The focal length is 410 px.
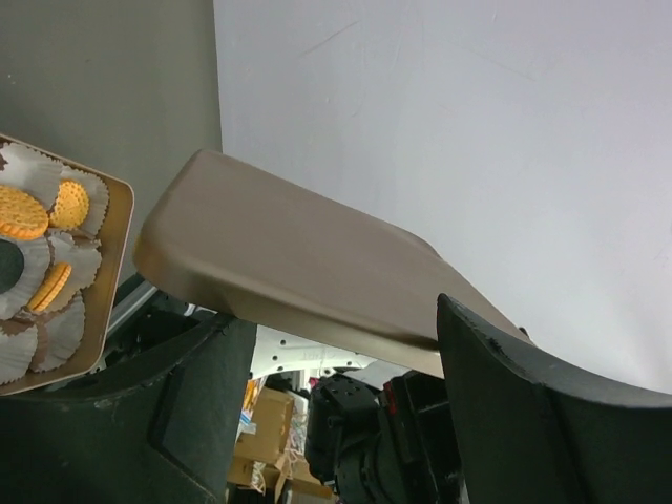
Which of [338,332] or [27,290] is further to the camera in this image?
[27,290]

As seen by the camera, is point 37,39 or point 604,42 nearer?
point 37,39

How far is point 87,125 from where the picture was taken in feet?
1.31

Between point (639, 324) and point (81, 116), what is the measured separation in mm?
892

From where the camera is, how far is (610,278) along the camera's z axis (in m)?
0.69

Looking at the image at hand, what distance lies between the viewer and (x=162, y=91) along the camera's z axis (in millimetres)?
504

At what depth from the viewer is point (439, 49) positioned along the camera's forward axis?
58.2 cm

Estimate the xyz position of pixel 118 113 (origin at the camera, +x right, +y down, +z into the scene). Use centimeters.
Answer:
(-24.0, -15.0, 43.8)

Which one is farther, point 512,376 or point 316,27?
point 316,27

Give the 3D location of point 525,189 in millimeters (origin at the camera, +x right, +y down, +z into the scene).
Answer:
(294, -101, 652)

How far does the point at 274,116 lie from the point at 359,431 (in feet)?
1.70

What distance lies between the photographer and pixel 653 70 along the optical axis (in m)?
0.54

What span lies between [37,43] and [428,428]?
1.377 ft

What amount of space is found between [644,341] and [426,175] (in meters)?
0.51

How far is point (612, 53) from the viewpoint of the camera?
1.770ft

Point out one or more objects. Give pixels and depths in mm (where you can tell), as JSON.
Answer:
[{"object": "white crinkled paper cups", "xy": [65, 317], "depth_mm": 384}, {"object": "orange round cookies", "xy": [21, 213], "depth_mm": 316}, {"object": "brown rounded lid", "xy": [284, 263]}]

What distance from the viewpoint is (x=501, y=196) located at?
66.6 centimetres

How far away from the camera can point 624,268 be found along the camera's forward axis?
26.79 inches
